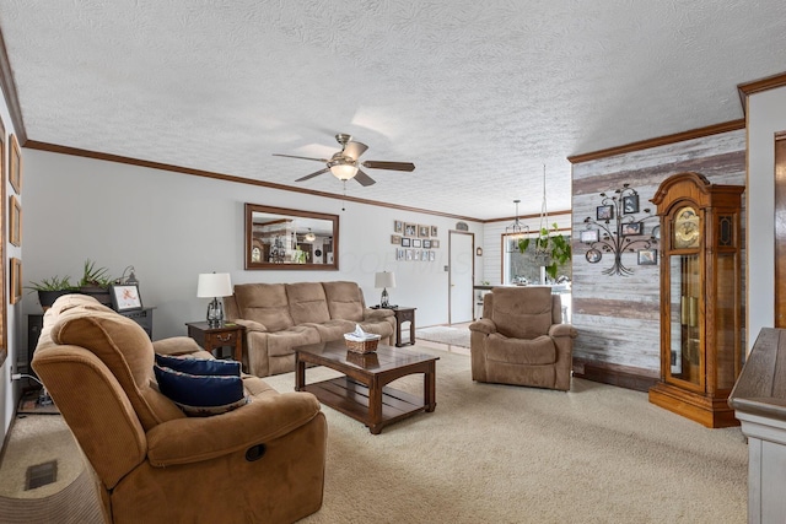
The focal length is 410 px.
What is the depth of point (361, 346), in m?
3.416
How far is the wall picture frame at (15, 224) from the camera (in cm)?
309.2
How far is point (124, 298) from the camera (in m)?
3.854
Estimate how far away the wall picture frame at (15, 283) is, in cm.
309.2
